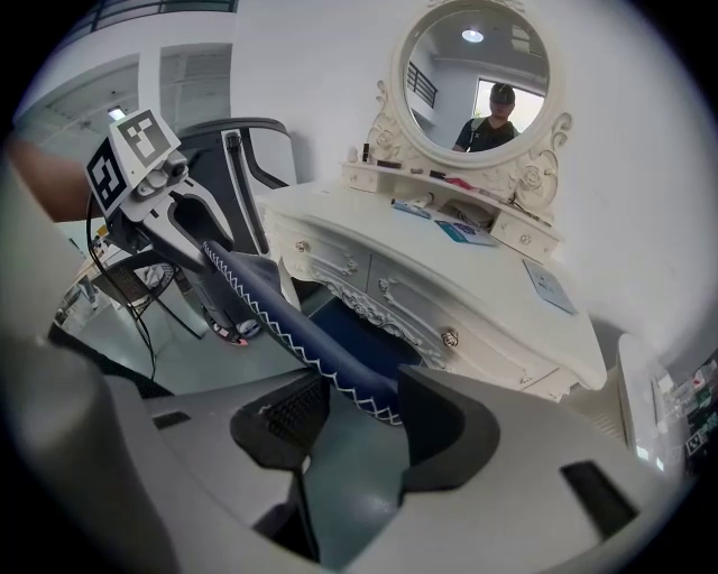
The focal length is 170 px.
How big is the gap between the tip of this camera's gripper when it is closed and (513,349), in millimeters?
249

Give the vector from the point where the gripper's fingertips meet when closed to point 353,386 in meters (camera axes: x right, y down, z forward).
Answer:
(0.002, -0.001, -0.025)

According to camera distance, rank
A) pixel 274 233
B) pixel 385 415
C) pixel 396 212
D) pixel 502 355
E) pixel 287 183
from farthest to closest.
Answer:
pixel 287 183 > pixel 274 233 > pixel 396 212 > pixel 502 355 > pixel 385 415

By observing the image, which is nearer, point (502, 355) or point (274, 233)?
point (502, 355)

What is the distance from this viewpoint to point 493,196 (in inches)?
14.42

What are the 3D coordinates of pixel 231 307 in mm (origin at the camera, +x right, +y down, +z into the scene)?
(-683, 111, 741)

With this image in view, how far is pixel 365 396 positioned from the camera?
80mm

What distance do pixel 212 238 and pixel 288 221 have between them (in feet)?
0.841

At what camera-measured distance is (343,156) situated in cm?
64.9

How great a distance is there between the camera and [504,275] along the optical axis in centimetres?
26.2

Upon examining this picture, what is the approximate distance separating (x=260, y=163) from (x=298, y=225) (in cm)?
47.6

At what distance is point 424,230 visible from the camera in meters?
0.351

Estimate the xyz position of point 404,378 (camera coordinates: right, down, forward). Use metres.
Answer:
(0.022, 0.050, 0.085)

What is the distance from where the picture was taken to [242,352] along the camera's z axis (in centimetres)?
81.4

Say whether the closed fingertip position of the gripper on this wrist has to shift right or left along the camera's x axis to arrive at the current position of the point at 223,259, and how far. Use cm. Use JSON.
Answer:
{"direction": "left", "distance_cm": 11.8}

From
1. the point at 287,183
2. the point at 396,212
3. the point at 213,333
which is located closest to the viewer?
the point at 396,212

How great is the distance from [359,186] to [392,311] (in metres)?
0.454

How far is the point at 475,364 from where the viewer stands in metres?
0.260

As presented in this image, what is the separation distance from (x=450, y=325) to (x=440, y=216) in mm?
314

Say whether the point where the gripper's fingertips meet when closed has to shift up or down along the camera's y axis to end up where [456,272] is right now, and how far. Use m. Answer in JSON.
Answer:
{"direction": "up", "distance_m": 0.074}

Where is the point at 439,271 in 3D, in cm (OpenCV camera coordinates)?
(11.5, -2.2, 24.8)

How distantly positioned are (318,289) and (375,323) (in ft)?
2.892

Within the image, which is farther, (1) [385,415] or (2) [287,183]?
(2) [287,183]

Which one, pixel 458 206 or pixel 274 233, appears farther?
pixel 274 233

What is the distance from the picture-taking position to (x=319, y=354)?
88 millimetres

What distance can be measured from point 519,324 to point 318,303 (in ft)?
3.604

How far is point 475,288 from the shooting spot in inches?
9.02
